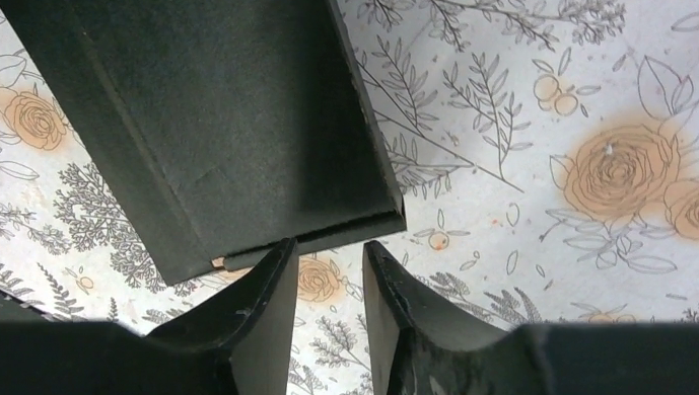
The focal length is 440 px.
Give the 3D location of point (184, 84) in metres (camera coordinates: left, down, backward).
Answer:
(0.057, -0.039, -0.149)

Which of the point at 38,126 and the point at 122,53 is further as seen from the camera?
the point at 38,126

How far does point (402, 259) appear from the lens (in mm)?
206

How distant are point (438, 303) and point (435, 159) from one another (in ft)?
0.332

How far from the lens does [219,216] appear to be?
171mm

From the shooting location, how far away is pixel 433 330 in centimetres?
7.3

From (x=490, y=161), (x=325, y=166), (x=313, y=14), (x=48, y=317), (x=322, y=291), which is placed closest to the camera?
(x=313, y=14)

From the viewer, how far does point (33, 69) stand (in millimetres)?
181

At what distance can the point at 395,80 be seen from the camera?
171 millimetres

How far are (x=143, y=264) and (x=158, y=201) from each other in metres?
0.071

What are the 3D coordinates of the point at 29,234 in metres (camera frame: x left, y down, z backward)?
(0.167, 0.019, -0.221)

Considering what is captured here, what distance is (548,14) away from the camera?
0.156 meters

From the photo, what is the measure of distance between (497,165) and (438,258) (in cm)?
5.1

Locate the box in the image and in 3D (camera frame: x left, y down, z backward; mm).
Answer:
[222,119], at (45, -28, -153)

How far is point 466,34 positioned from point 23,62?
0.600 ft

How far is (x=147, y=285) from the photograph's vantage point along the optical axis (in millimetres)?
228

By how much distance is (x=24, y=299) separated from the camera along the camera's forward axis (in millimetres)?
242

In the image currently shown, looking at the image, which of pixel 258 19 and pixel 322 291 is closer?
pixel 258 19
